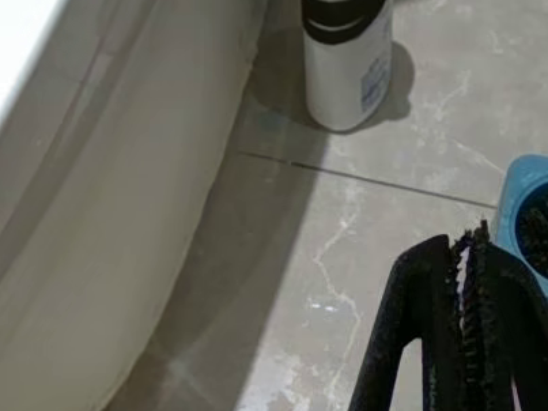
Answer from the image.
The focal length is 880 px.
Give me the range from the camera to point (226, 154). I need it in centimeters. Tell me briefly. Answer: It's 78.6 centimetres away.
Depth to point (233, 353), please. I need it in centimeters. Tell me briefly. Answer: It's roughly 70.9 centimetres from the lens.
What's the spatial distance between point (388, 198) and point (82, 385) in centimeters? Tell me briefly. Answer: Looks like 29.7 centimetres.
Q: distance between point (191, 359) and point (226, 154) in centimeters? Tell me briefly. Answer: About 18.6 centimetres.
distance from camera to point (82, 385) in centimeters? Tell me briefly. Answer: Approximately 65.1 centimetres.
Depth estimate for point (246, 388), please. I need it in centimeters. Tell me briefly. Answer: Close to 69.4 centimetres.
